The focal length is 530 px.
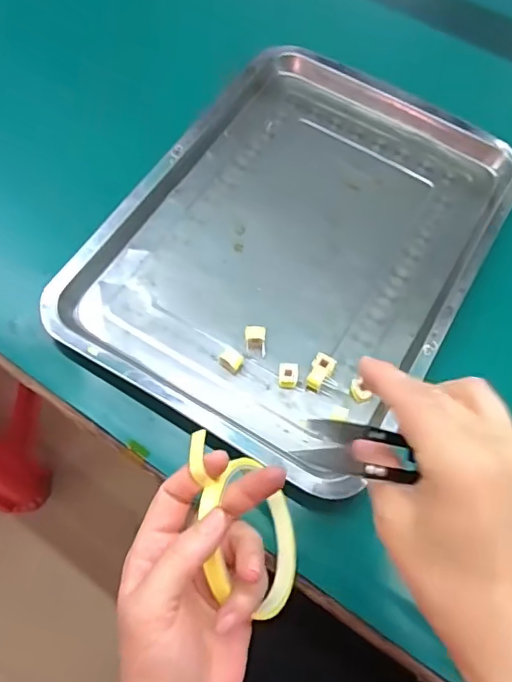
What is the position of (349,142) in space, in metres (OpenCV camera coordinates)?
(0.092, -0.196, 0.522)

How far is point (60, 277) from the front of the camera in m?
0.432

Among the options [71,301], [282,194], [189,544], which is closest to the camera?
[189,544]

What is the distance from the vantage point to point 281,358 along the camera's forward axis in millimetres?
428

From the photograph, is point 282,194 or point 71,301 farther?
point 282,194

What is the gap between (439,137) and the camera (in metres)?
0.528

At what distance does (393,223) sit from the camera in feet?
1.590

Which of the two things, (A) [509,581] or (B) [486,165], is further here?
(B) [486,165]

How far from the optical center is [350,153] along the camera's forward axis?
0.516m

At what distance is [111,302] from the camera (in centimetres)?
44.5

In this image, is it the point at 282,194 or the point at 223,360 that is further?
the point at 282,194

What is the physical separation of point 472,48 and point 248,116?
28.8 cm

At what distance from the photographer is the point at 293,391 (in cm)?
41.3

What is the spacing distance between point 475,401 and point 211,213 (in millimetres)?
311

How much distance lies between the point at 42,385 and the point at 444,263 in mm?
352

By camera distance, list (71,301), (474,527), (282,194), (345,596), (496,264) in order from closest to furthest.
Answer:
(474,527) → (345,596) → (71,301) → (282,194) → (496,264)

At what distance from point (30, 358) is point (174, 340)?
0.114 m

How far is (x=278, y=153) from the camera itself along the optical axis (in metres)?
0.515

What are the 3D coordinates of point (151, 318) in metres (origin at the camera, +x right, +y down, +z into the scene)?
(-0.087, -0.018, 0.439)

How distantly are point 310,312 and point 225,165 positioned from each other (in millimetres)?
172

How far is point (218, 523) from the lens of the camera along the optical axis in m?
0.272

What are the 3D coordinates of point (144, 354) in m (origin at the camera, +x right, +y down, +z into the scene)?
(-0.089, 0.010, 0.423)

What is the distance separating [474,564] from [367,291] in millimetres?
287
